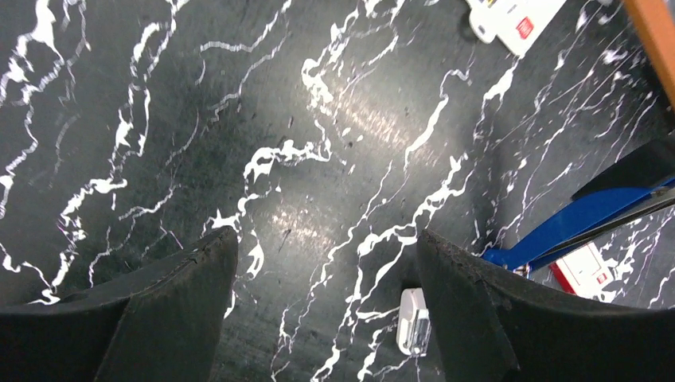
the red-and-white box seen at (582,274) distance (gripper tips) = 28 cm
